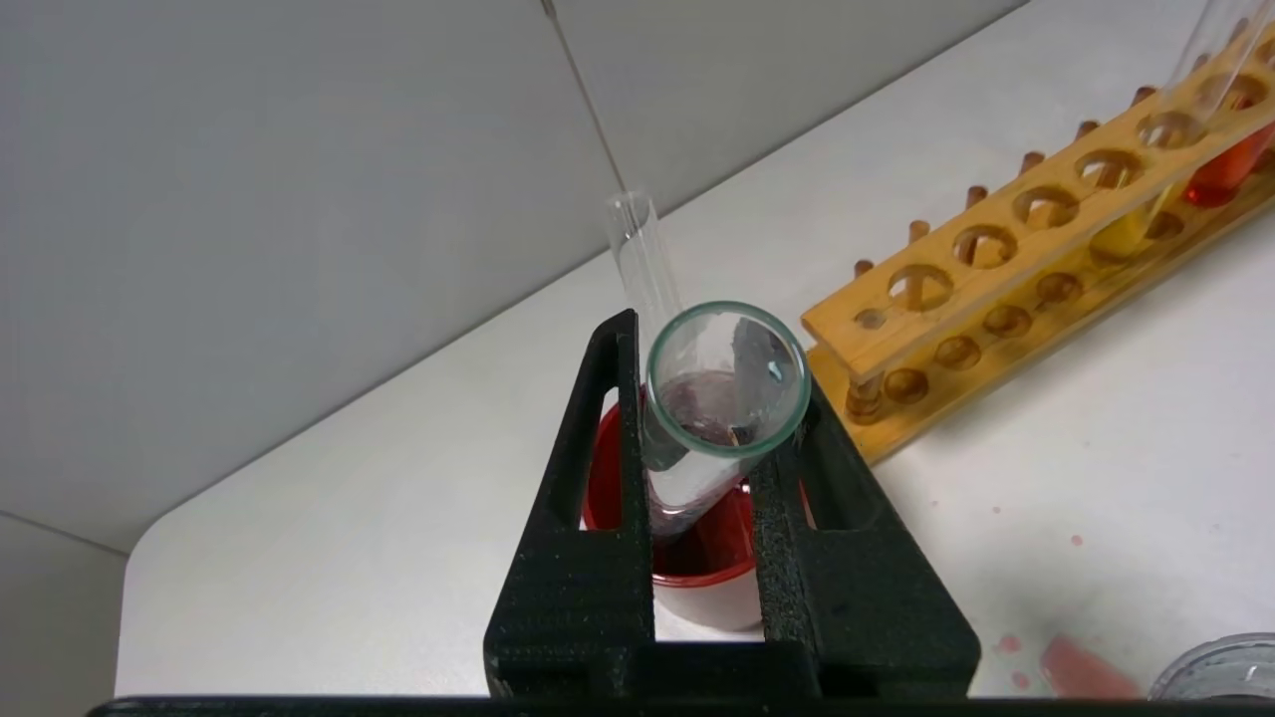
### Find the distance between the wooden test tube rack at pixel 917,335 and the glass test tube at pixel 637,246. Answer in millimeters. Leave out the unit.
219

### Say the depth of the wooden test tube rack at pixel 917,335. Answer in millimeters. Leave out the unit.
228

